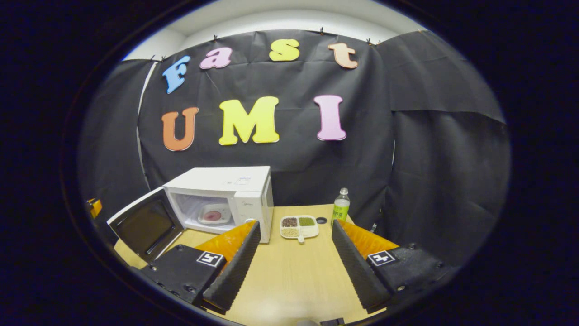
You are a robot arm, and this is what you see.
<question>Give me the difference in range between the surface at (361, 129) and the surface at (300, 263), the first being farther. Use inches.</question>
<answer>Depth difference is 15.5 inches.</answer>
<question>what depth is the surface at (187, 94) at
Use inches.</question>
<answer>It's about 24.5 inches away.</answer>
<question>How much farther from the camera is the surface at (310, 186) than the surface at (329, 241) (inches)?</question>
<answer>By about 14.2 inches.</answer>
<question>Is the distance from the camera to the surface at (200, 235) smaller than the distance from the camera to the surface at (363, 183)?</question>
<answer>yes</answer>
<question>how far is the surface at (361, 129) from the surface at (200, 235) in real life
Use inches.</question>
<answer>Somewhere around 41.4 inches.</answer>
